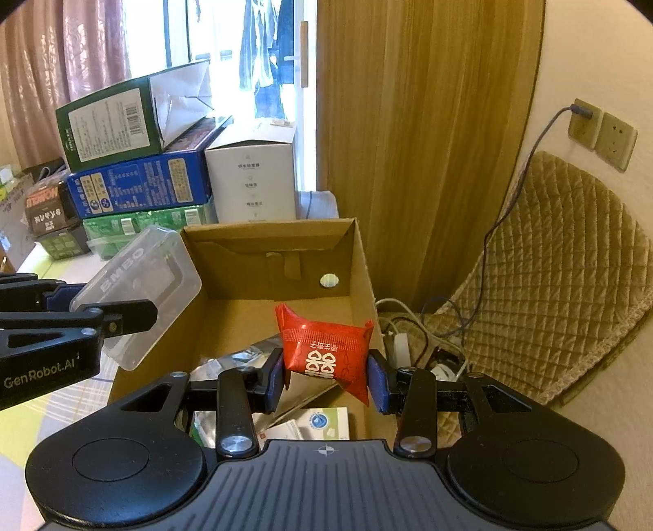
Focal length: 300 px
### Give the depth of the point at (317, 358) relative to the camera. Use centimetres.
Approximately 12.3cm.

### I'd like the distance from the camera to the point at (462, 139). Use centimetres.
Approximately 56.3cm.

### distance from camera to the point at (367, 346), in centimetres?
Approximately 13.0cm.

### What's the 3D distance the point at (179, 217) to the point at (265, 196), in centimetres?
Approximately 14.1cm.

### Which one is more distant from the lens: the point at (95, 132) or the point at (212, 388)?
The point at (95, 132).

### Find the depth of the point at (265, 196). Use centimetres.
Approximately 44.1cm.

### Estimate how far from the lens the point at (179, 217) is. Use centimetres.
Approximately 43.0cm.

